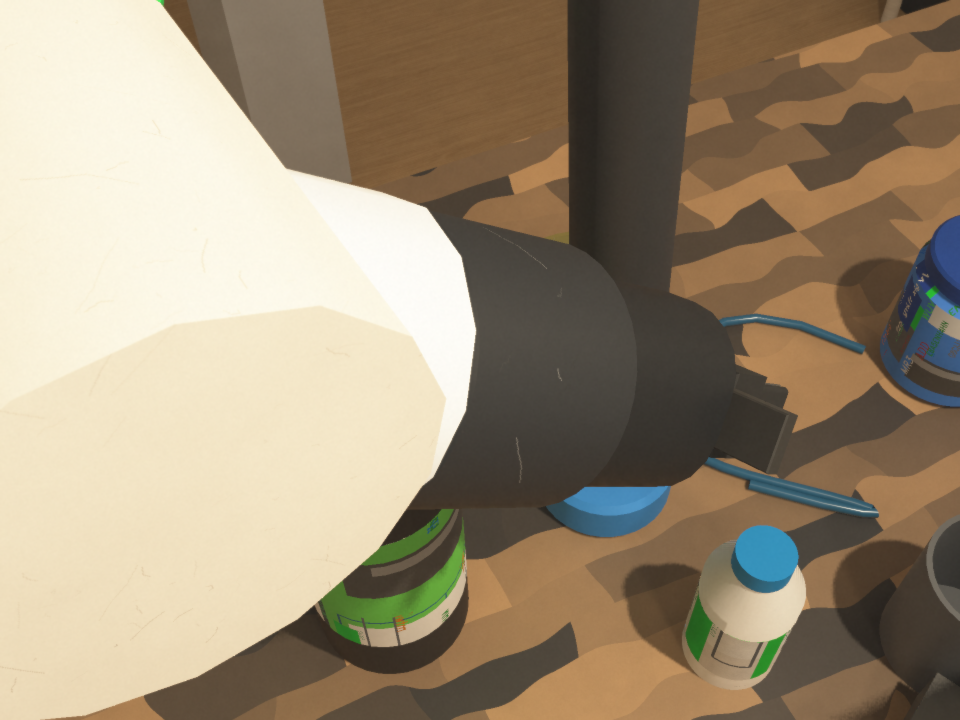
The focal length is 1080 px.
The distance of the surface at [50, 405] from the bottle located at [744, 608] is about 447 millimetres.
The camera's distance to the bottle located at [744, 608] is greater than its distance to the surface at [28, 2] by 337 millimetres.
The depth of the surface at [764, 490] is 668 millimetres.
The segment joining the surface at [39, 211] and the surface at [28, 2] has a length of 58 millimetres.
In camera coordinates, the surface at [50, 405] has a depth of 142 millimetres.
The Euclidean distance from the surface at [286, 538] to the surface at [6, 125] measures 85 millimetres.
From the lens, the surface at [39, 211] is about 158 millimetres away.
